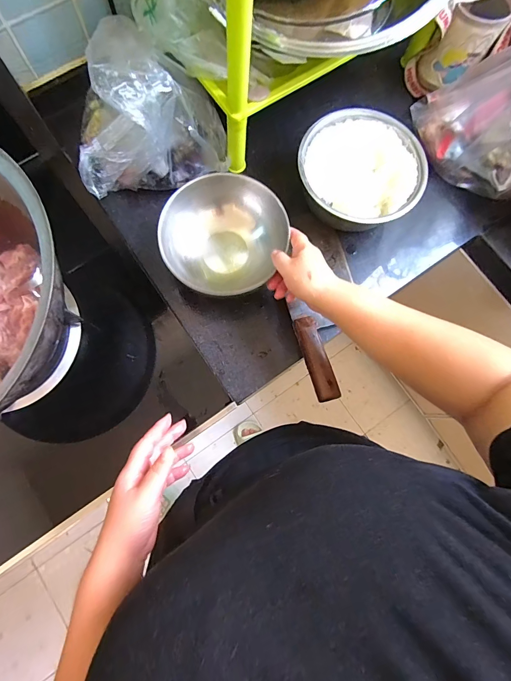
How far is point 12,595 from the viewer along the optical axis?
1161mm

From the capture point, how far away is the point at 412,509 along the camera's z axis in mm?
207

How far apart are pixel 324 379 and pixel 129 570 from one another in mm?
310

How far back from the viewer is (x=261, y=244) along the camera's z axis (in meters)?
0.497

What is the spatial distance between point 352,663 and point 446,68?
0.799 m

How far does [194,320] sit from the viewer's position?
507 millimetres

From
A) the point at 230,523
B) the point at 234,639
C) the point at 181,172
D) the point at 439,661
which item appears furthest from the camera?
the point at 181,172

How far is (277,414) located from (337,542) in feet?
3.573

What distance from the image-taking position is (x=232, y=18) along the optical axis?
0.355m

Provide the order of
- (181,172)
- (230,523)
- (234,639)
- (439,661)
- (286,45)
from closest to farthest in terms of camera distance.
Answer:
(439,661), (234,639), (230,523), (286,45), (181,172)

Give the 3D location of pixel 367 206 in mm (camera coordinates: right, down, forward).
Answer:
(173, -208, 537)

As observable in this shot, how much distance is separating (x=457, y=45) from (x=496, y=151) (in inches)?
7.56

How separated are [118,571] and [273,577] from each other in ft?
0.586

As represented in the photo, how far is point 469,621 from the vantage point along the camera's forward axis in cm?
15.7

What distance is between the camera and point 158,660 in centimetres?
18.2

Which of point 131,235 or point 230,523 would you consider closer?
point 230,523

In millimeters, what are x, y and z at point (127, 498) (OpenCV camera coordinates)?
(-123, 150, 315)

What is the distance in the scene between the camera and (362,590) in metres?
0.179

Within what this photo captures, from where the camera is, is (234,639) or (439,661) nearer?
(439,661)

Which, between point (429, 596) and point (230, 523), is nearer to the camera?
point (429, 596)

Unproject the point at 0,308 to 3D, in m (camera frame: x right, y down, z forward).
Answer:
(-0.291, -0.036, 0.372)

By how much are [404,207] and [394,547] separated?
17.95 inches

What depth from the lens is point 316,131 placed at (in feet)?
1.708
